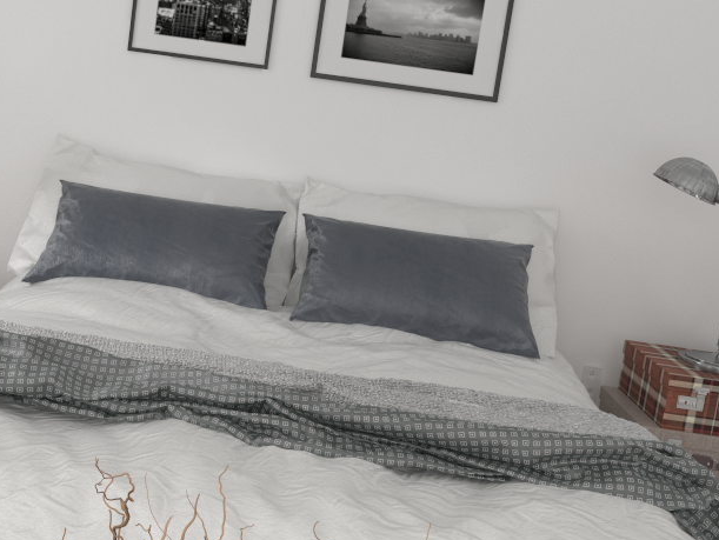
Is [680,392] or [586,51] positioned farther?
[586,51]

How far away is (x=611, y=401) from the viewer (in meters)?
3.87

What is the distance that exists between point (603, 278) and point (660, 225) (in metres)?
0.30

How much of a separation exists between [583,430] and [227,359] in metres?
0.91

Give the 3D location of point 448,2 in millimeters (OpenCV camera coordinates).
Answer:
(336, -1010, 3973)

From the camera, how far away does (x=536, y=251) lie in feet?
12.7

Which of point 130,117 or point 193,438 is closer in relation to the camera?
point 193,438

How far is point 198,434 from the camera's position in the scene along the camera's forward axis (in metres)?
2.20

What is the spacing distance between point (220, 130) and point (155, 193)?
443mm

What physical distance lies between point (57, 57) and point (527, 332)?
206 centimetres

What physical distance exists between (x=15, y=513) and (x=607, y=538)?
3.65ft

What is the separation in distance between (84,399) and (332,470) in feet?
1.87

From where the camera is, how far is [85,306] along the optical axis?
3155 millimetres

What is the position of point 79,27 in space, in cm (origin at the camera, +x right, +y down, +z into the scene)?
(-108, -94, 394)

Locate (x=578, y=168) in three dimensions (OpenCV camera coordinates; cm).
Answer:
(84, -39, 410)

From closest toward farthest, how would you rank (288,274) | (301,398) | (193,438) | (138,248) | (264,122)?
(193,438)
(301,398)
(138,248)
(288,274)
(264,122)

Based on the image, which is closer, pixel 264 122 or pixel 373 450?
pixel 373 450

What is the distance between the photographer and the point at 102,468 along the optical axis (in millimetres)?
1972

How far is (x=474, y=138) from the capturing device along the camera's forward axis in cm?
406

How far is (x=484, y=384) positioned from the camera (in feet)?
9.58

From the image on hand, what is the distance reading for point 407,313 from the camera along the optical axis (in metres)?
3.45

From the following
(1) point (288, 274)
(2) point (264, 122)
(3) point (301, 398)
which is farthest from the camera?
(2) point (264, 122)

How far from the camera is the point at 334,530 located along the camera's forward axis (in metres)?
1.93
